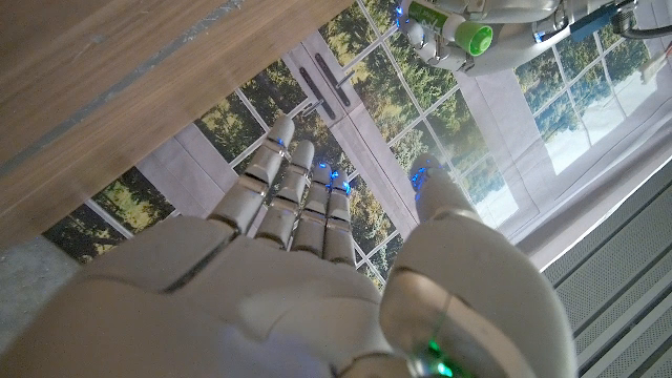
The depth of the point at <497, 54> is 25 cm.
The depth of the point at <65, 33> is 17 cm.
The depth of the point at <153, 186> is 51 cm.
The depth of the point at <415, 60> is 57 cm.
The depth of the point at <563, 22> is 21 cm.
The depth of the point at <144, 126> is 37 cm.
